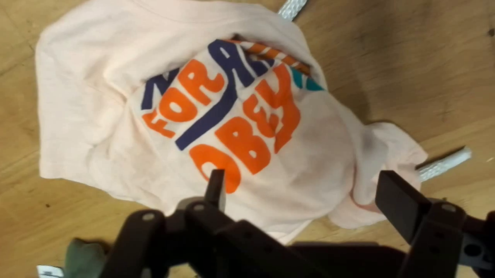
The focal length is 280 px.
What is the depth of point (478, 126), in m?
0.27
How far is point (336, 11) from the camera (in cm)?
23.5
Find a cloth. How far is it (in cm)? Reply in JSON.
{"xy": [165, 107], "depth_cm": 23.0}
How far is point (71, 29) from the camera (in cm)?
22.8
